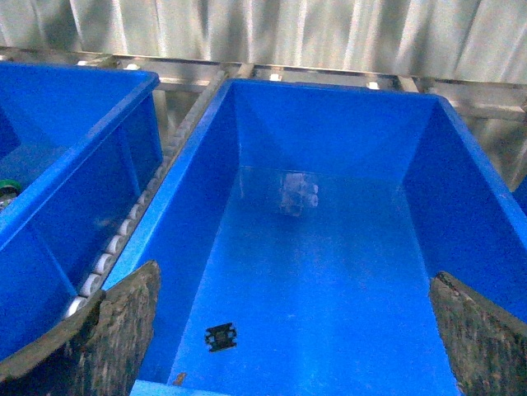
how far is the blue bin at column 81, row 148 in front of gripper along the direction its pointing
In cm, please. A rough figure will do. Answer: 27 centimetres
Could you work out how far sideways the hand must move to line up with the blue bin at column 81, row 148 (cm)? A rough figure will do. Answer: Left: 22 centimetres
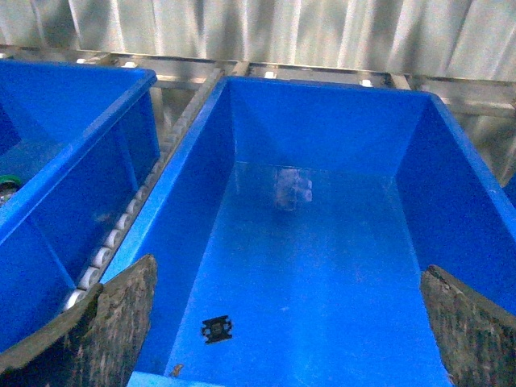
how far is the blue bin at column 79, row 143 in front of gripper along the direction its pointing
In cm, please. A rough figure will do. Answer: 28 centimetres
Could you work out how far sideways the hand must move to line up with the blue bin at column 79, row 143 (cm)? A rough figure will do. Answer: Left: 22 centimetres
